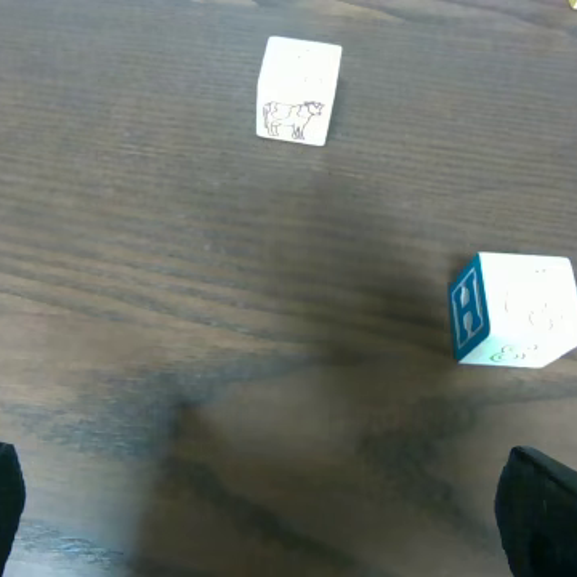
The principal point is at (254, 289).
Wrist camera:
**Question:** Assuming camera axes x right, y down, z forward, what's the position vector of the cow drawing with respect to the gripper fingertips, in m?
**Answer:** (0.012, -0.106, 0.118)

